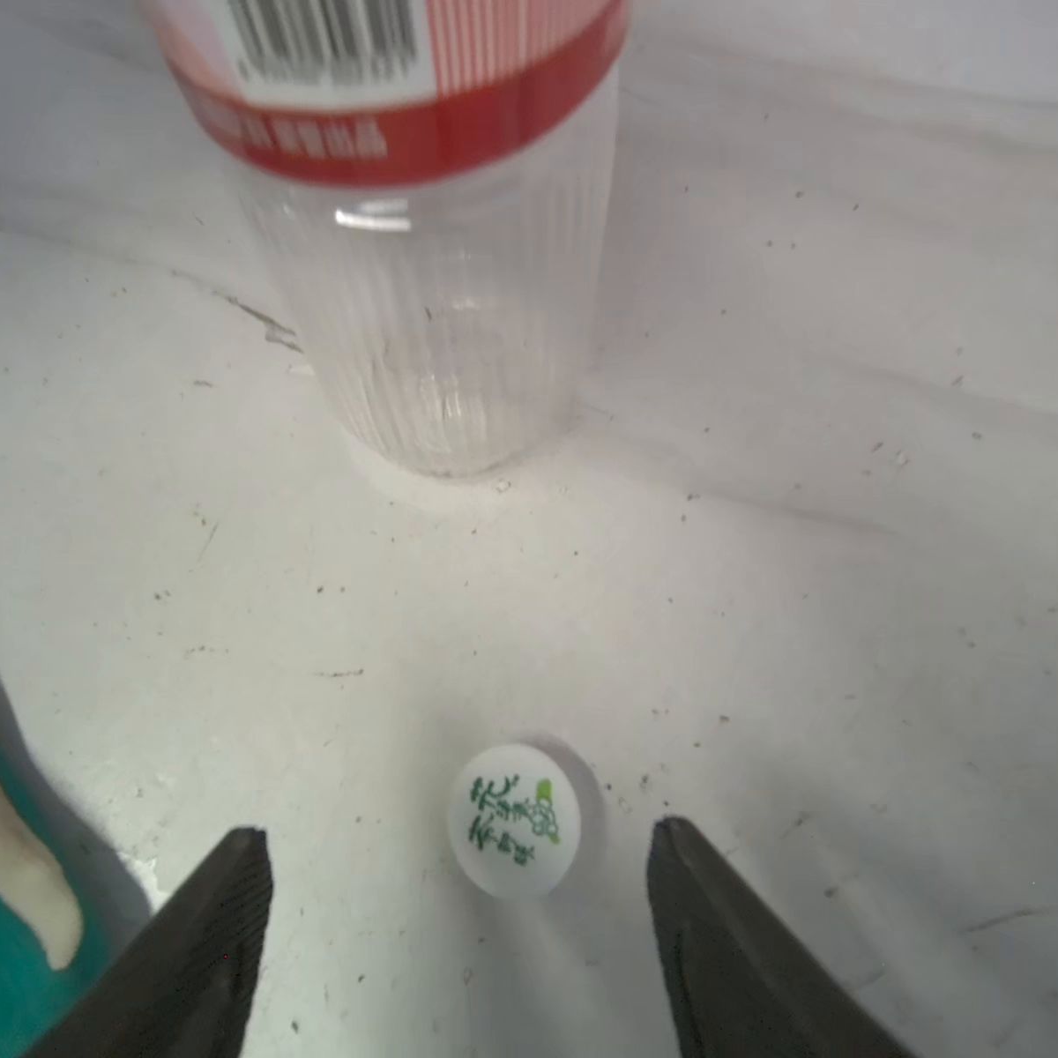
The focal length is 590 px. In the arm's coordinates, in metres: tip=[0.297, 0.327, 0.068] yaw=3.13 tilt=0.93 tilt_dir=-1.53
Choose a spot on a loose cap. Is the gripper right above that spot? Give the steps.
Loose cap: at (514, 821)
Going straight down, the gripper lands at: (469, 849)
Error right in the image ≈ 0.010 m
Error up in the image ≈ 0.005 m
Image right, in the arm's axes = (cos(yaw), sin(yaw)) = (cos(3.13), sin(3.13)) = (-1.000, 0.012)
Image up, in the arm's axes = (-sin(yaw), cos(yaw)) = (-0.012, -1.000)
Move = error right × image right + error up × image up = 0.010 × (-1.000, 0.012) + 0.005 × (-0.012, -1.000) = (-0.010, -0.005) m
New position = tip + move = (0.297, 0.327) + (-0.010, -0.005) = (0.287, 0.322) m
Length of the move = √((-0.010)² + (-0.005)²) = 0.011 m
Lined up (within 0.02 m)? 0.011 < 0.02, so yes
